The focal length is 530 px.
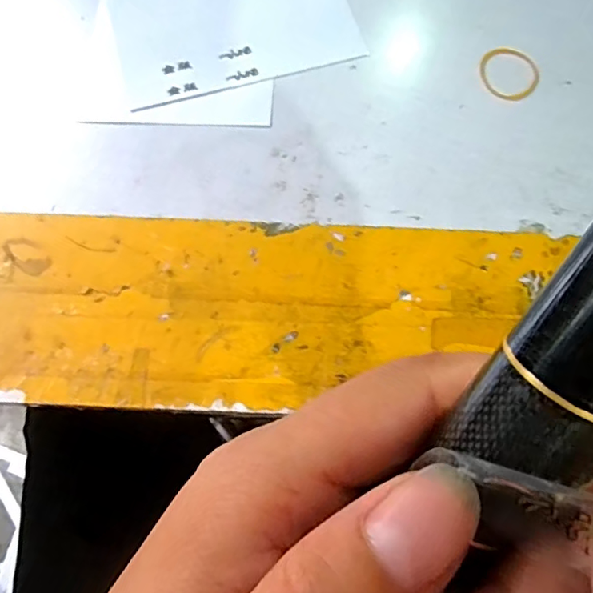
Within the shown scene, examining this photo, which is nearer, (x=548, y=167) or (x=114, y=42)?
(x=548, y=167)

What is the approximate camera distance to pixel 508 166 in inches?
13.00

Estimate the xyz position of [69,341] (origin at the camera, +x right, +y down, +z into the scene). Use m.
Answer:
(-0.126, 0.025, 0.294)

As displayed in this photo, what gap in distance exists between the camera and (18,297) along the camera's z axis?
303 millimetres

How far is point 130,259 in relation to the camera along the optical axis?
30.9 cm

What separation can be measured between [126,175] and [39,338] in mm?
111

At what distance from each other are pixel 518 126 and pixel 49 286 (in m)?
0.307

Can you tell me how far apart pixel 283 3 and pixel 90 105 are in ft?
0.494

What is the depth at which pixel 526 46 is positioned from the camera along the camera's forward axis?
1.161 ft

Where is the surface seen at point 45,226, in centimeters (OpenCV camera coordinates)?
(-15.1, -4.2, 31.6)

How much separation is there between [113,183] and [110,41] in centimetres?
11.3

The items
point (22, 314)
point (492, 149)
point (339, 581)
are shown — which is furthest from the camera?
point (492, 149)

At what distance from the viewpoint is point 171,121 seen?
1.120 feet

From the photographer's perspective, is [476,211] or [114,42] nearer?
[476,211]

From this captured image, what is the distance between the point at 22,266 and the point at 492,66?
323 mm

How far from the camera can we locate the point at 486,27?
357 millimetres

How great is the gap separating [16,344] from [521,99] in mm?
345

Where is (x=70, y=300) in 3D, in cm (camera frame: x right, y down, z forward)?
(-12.9, 0.2, 30.2)

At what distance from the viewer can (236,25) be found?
1.188 feet

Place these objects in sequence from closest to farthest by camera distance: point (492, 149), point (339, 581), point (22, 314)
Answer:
point (339, 581)
point (22, 314)
point (492, 149)

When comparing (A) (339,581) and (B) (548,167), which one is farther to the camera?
(B) (548,167)

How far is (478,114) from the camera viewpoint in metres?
0.342

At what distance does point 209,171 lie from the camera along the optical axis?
329 mm
